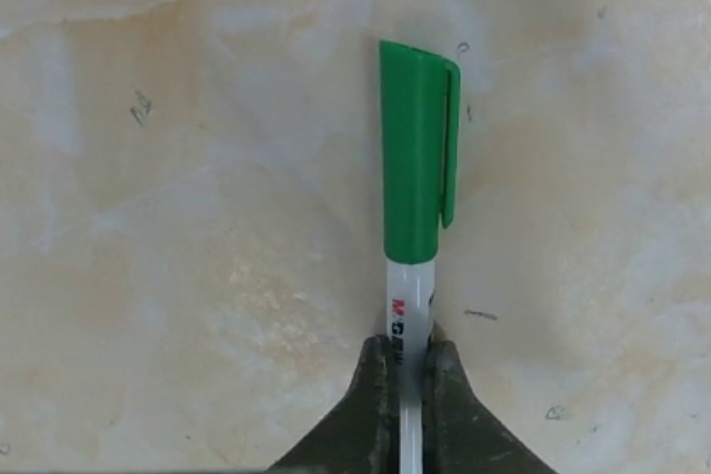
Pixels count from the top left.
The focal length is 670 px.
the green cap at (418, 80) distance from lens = 12.1cm.
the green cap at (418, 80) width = 1.5cm.
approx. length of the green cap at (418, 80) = 4.1cm.
